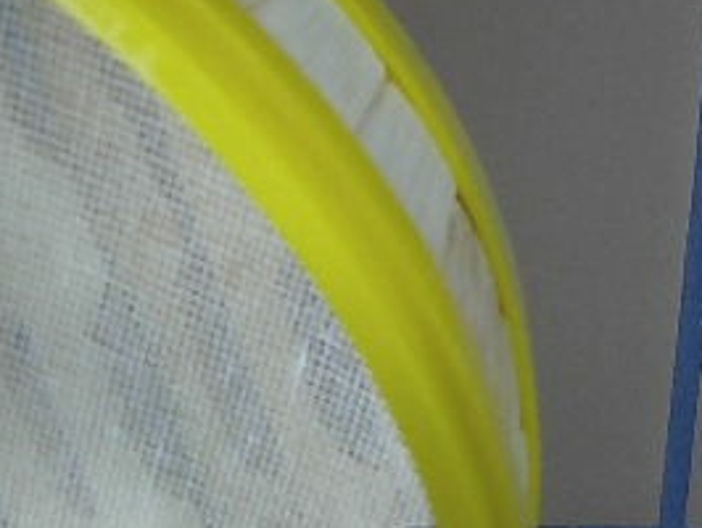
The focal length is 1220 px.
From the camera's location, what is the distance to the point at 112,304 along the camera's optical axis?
163mm

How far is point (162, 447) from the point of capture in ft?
0.560

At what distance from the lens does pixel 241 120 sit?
0.360ft

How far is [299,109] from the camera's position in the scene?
4.46 inches

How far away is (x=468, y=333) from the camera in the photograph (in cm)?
12.6

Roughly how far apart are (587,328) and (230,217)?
30.2cm

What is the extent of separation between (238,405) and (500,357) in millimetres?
42

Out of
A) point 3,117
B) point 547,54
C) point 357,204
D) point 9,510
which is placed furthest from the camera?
point 547,54

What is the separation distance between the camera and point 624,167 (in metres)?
0.418

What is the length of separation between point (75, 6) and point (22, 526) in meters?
0.098

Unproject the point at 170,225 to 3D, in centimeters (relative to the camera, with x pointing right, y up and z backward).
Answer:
(-2.3, 0.5, -15.6)

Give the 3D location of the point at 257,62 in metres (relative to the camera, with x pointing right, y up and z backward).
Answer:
(-0.009, 0.019, -0.112)

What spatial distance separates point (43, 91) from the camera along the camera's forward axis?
0.494 ft

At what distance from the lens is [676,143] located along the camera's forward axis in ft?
1.363

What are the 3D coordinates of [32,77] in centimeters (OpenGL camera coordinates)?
(-3.9, 2.3, -15.0)

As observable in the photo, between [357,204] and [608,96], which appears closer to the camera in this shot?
[357,204]

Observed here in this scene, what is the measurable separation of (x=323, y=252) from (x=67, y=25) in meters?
0.052

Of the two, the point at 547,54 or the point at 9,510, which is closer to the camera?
the point at 9,510

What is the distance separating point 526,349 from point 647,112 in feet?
0.876

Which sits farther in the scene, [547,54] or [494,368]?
[547,54]

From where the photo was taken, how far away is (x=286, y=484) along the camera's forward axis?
168mm

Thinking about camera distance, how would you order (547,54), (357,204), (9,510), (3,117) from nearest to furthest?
(357,204)
(3,117)
(9,510)
(547,54)

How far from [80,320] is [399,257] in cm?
6.3
